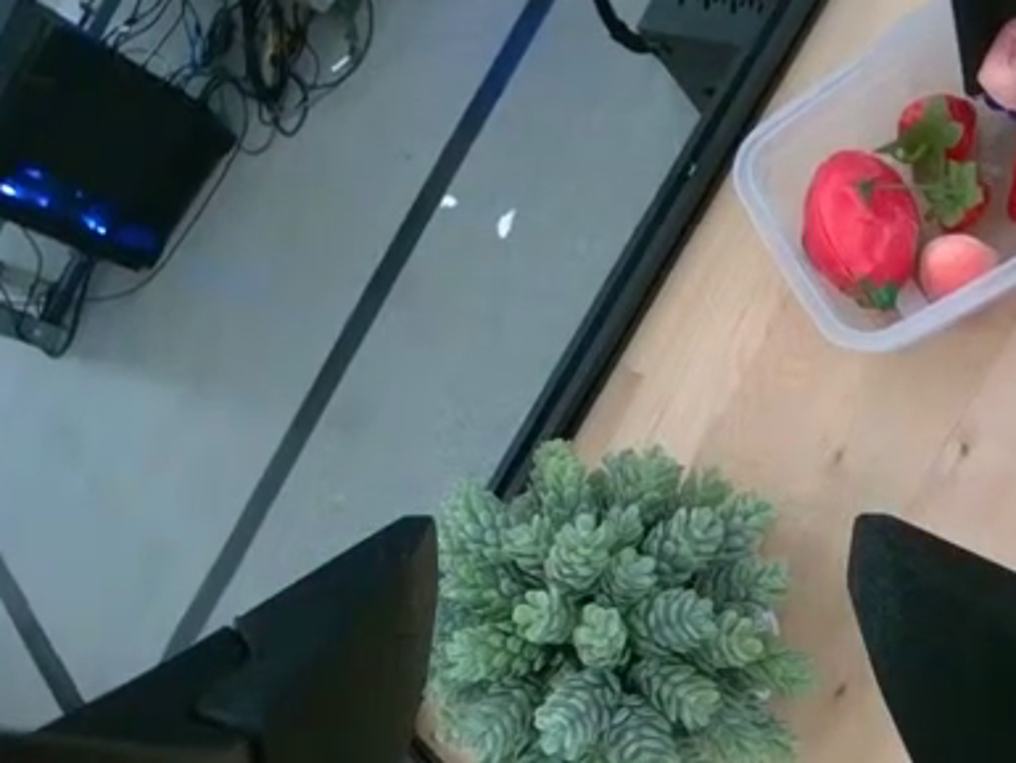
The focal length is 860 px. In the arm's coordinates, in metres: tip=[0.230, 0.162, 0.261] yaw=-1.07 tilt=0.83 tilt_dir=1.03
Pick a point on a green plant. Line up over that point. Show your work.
Green plant: pixel (608, 640)
Spot straight below the gripper: (940, 664)
Error right in the image ≈ -0.081 m
Error up in the image ≈ 0.004 m
Image right, in the arm's axes = (cos(yaw), sin(yaw)) = (cos(-1.07), sin(-1.07)) = (0.480, -0.877)
Image up, in the arm's axes = (-sin(yaw), cos(yaw)) = (0.877, 0.480)
Move = error right * image right + error up * image up = -0.081 * (0.480, -0.877) + 0.004 * (0.877, 0.480) = (-0.035, 0.073) m
New position = tip + move = (0.230, 0.162) + (-0.035, 0.073) = (0.195, 0.235) m
Distance to move = sqrt((-0.035)^2 + 0.073^2) = 0.081 m
Lined up before moving (within 0.02 m)? 0.081 >= 0.02, so no
